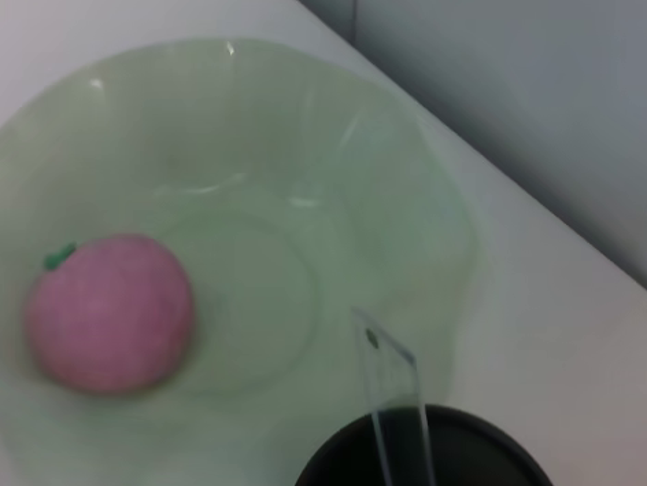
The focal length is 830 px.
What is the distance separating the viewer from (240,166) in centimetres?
40.4

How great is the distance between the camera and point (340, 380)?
1.175 ft

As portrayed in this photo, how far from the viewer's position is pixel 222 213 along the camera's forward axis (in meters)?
0.399

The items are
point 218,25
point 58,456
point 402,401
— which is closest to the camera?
point 402,401

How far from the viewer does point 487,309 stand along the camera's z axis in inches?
15.00

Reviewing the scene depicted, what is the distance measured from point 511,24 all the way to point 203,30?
17.8 cm

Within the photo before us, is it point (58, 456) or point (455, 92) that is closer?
point (58, 456)

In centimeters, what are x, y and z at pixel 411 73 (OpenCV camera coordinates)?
(4.8, -9.1, 44.8)

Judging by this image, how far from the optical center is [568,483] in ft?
1.122

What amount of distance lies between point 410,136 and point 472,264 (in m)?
0.062

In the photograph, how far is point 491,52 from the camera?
1.269 ft

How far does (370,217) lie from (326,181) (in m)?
0.029

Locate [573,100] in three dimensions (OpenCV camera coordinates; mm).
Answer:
(109, -62, 362)

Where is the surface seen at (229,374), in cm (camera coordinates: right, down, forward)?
(-4.1, 5.7, 36.0)

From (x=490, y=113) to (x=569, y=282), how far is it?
93 mm

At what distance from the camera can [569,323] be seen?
37.7 cm

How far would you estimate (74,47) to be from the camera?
1.498 ft

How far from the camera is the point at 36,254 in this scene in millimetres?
361

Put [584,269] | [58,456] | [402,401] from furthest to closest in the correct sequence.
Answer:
[584,269] → [58,456] → [402,401]

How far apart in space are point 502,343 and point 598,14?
14.5 cm

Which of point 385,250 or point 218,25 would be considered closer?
point 385,250

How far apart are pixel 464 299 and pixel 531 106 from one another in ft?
0.322
